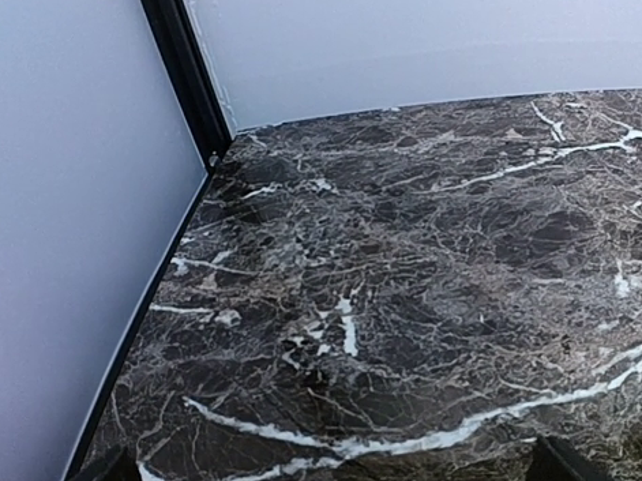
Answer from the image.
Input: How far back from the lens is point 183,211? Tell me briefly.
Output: The camera is 438 mm from point 183,211.
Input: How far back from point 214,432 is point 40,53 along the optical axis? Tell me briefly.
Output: I'd say 52 mm.
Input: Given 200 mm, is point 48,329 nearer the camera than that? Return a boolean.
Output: false
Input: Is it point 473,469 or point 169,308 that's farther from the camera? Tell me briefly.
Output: Point 169,308 is further away.
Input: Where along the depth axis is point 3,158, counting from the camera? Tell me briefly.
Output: It's roughly 231 mm from the lens.
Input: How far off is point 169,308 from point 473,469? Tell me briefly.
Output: 199 mm or so.
